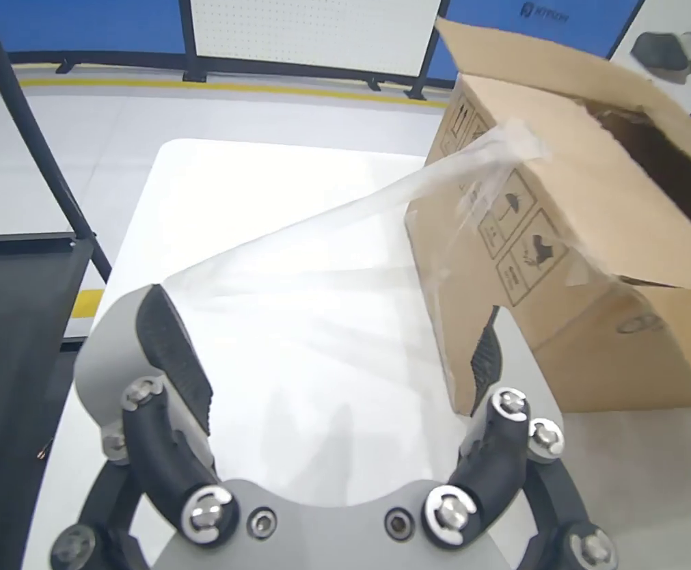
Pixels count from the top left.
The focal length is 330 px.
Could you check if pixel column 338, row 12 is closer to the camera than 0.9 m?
no

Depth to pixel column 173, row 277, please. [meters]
approximately 0.29 m

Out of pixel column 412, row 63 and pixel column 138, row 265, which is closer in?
pixel column 138, row 265

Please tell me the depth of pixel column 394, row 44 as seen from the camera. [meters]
approximately 2.09 m

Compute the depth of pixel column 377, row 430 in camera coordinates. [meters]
approximately 0.24 m

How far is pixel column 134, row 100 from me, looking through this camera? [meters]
approximately 1.71 m

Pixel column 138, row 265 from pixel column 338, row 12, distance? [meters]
approximately 2.27 m

